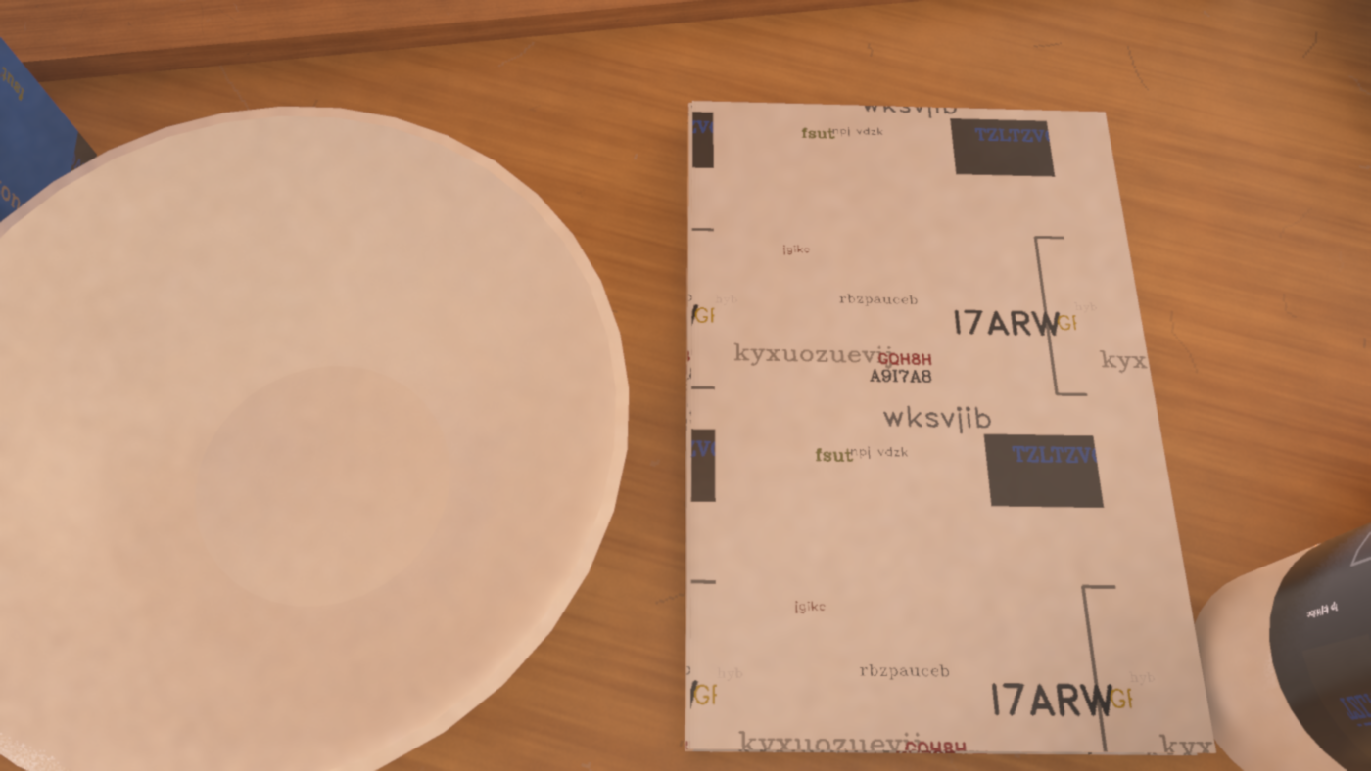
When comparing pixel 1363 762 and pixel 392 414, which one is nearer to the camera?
pixel 1363 762

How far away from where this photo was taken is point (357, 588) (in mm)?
279

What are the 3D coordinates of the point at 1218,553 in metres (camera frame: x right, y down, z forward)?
(0.148, 0.047, 0.295)

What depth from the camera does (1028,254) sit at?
317mm

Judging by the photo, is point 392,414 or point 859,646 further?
point 392,414

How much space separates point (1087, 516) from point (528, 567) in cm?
14.9

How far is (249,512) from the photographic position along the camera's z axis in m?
0.29

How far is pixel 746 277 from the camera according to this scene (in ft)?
1.02

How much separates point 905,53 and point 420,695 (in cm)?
25.3

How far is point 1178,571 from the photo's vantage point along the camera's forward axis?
0.28 m

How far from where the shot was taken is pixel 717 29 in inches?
14.09

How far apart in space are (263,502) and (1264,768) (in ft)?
0.87

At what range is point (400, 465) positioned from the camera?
29.2cm

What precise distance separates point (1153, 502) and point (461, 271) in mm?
198

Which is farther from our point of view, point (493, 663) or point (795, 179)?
point (795, 179)

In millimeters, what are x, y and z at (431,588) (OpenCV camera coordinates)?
(-66, 53, 278)

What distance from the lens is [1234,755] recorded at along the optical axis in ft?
0.89
